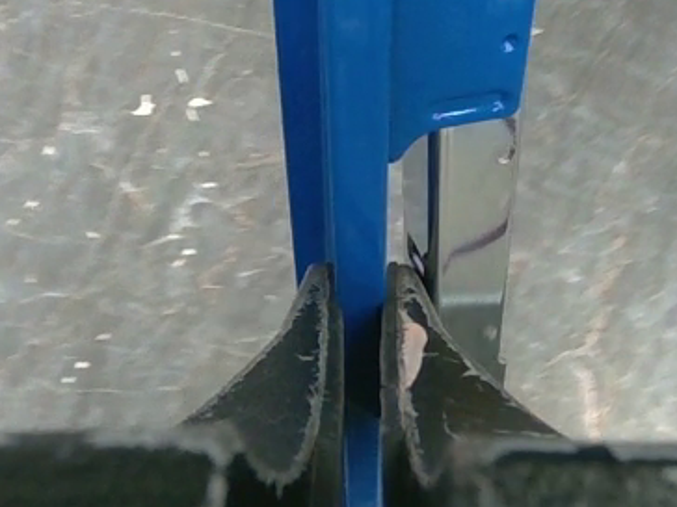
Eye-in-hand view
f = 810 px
depth from camera for the spot at (266,112)
(in millimeters) Roughly is fine. Use a full sentence. Answer: From the lens, the spot at (266,112) is about 361 millimeters away.
How big is the depth gap between the spot at (121,51) and the spot at (376,97)? (in millimeters) Roughly is fine. Use a full sentence. Answer: In this image, the spot at (121,51) is behind the spot at (376,97) by roughly 282 millimeters.
farther from camera: the spot at (583,132) than the spot at (406,416)? Answer: Yes.
Depth estimate for the spot at (322,390), please. (in millimeters) Roughly is fine. Use a full sentence. Answer: The distance from the camera to the spot at (322,390) is 91 millimeters.
Find the distance between the spot at (367,26) and the camera. (in millimeters) Roughly is fine. Use a full sentence. Answer: The spot at (367,26) lies at roughly 91 millimeters from the camera.
Measure the straight-line distance from the spot at (376,97) to the spot at (121,51). (in millimeters) Roughly is fine. Use a full sentence. Answer: The distance from the spot at (376,97) to the spot at (121,51) is 311 millimeters.
